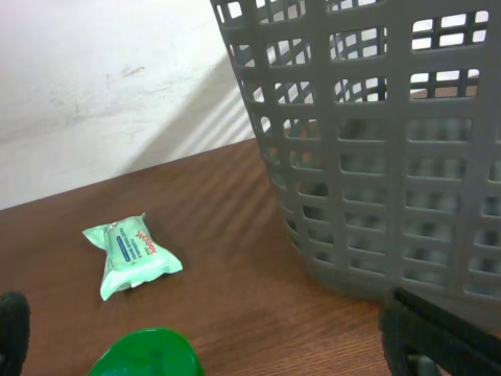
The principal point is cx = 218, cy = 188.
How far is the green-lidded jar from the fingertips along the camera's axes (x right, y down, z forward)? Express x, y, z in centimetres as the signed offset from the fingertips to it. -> (-3.5, 5.9, 9.4)
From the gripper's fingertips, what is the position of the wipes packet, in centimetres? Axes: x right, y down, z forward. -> (-8.1, 4.3, 26.0)
